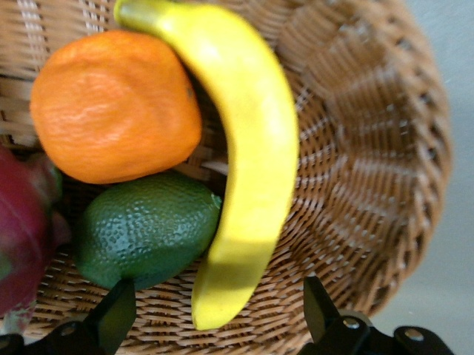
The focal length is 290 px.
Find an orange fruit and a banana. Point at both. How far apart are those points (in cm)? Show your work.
Orange fruit: pixel (114, 109), depth ≈ 11.3 cm
Banana: pixel (232, 62), depth ≈ 12.3 cm
Difference in the image plane ≈ 5.2 cm
Depth difference = 12.3 - 11.3 = 1.0 cm
Distance = √(difference in the image plane² + depth difference²) = √(5.2² + 1.0²) = 5.3 cm
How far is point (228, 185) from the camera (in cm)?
15.0
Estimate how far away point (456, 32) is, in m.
0.168
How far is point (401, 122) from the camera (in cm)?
12.6
